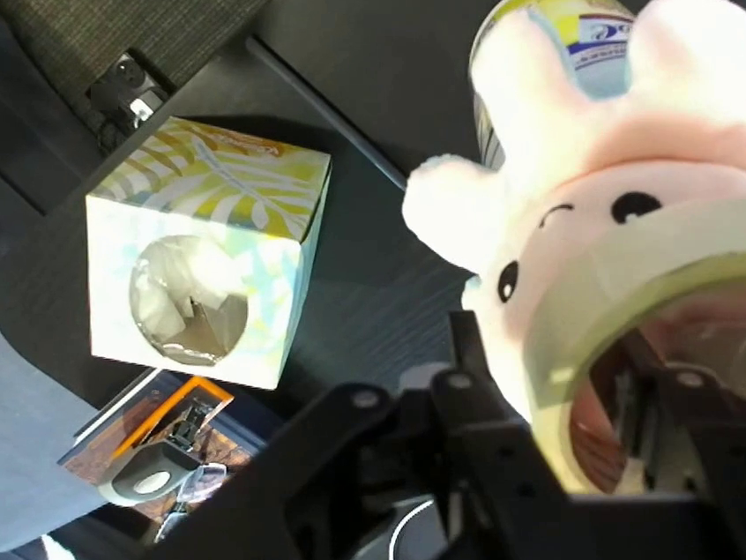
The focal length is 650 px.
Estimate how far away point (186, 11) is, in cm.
108.9
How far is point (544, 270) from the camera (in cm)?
17.5
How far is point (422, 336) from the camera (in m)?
0.55
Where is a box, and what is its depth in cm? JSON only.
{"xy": [205, 206], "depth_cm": 35.5}
